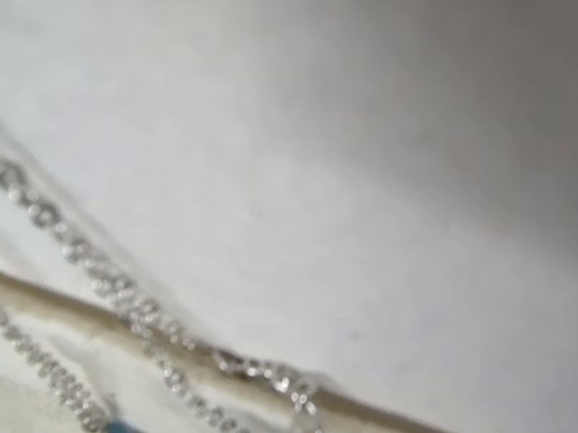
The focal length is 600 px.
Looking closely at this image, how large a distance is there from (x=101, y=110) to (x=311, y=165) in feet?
0.06

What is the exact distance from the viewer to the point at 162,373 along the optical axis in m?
0.09

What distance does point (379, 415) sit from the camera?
0.256 ft

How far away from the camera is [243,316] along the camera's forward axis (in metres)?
0.07

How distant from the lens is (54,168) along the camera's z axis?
0.204 ft

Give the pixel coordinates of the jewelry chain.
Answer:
(31, 203)

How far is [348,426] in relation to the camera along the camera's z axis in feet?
0.26

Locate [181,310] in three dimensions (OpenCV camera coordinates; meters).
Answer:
(-0.013, 0.011, 0.077)

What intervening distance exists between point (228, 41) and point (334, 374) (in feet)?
0.15

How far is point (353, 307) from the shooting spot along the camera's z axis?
63mm

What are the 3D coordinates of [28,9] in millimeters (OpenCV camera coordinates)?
(-19, -14, 44)

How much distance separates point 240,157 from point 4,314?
0.198 feet

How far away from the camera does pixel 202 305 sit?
74 millimetres

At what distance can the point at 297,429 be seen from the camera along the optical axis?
3.20 inches
